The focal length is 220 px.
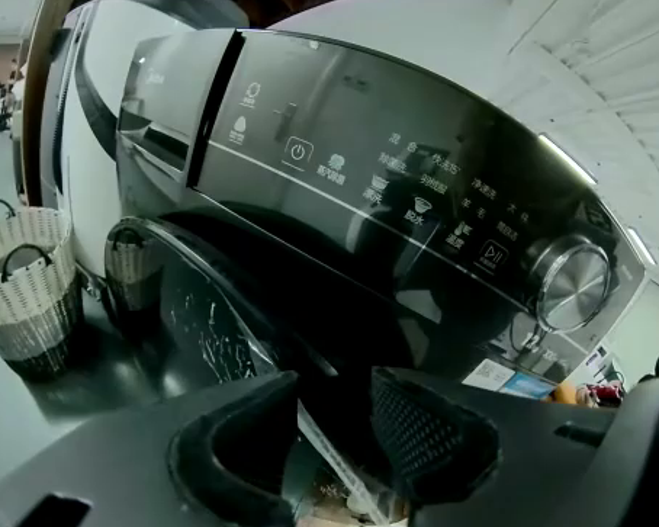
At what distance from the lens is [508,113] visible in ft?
0.289

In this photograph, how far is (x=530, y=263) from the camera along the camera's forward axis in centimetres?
11.0

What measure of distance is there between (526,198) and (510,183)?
14mm

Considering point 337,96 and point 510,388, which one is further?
point 510,388

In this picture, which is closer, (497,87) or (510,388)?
(497,87)

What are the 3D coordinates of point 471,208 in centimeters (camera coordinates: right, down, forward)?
(8.1, -3.2, 11.1)

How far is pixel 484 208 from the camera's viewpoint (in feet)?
0.357

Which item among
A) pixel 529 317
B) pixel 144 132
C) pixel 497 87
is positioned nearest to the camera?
pixel 497 87

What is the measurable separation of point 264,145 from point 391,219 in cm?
9.7

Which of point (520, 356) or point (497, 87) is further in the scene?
point (520, 356)

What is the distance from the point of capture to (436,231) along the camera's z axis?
0.121 meters

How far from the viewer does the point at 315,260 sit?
0.502 ft

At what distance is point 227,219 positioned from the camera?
16.6cm

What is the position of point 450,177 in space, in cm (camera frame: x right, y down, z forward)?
(6.8, -4.8, 10.9)

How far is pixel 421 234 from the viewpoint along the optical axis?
12.5 cm

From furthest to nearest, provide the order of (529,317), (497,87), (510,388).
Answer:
(510,388) > (529,317) > (497,87)

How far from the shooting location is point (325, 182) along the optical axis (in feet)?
0.429

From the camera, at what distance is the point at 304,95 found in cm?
11.7

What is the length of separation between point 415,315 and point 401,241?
55mm

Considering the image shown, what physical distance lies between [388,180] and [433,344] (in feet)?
0.396

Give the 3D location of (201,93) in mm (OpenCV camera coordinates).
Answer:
(-101, -133, 132)

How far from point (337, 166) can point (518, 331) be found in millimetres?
173

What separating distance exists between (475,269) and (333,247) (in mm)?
93
